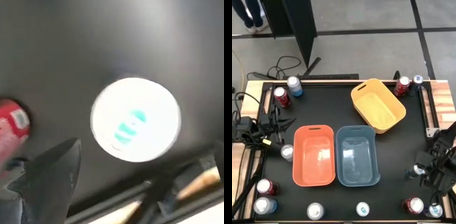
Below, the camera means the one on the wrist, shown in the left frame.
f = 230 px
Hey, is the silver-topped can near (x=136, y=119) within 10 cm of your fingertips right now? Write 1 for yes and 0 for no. 1
